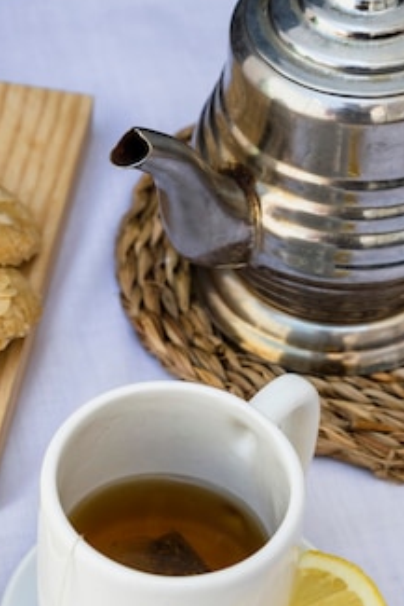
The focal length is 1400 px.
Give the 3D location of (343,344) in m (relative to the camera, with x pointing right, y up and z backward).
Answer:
(0.09, -0.03, -0.92)

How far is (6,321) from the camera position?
2.89ft

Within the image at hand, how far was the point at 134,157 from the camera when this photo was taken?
0.78m

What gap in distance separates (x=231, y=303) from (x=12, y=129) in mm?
239

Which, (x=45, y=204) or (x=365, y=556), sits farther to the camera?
(x=45, y=204)

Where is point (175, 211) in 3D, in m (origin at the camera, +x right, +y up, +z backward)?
(-0.02, 0.05, -0.84)

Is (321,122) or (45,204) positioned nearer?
(321,122)

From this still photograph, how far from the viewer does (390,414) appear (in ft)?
2.96

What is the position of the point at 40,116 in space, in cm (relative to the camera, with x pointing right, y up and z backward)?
(-12, 14, -107)

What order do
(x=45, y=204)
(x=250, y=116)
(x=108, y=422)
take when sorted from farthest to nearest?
(x=45, y=204) > (x=250, y=116) > (x=108, y=422)

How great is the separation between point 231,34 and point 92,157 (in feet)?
0.89

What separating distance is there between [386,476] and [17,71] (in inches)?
18.9

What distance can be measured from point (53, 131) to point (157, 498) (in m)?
0.41

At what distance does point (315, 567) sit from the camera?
75 centimetres

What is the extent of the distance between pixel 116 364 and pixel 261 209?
0.57 feet

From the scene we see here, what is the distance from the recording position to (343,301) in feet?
2.92

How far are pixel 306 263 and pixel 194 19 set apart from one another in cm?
42

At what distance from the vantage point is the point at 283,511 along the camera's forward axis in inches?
26.8

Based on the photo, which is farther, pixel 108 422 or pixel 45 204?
pixel 45 204

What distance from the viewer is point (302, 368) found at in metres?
0.93

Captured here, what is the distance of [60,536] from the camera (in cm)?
65

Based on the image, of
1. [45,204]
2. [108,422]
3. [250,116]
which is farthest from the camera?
[45,204]

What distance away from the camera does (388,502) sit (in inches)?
34.8
